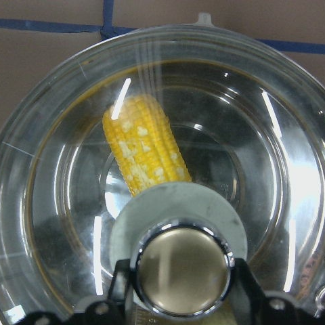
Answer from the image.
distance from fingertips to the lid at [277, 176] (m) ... 0.132
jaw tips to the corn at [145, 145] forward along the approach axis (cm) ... 7.4
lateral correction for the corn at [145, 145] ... left
